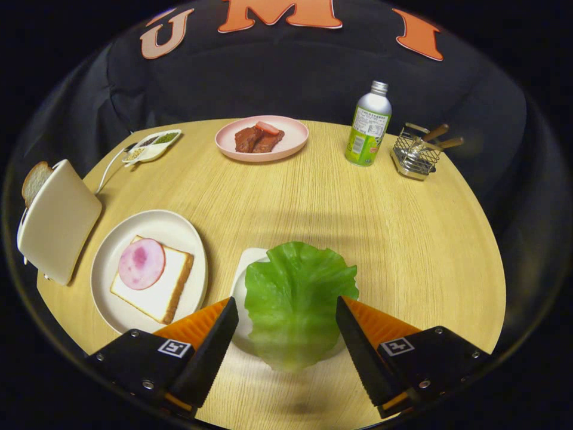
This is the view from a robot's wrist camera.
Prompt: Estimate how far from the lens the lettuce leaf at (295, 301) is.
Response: 14.0 cm

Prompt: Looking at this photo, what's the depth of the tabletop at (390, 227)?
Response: 26.0 cm

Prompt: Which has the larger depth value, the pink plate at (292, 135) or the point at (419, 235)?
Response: the pink plate at (292, 135)

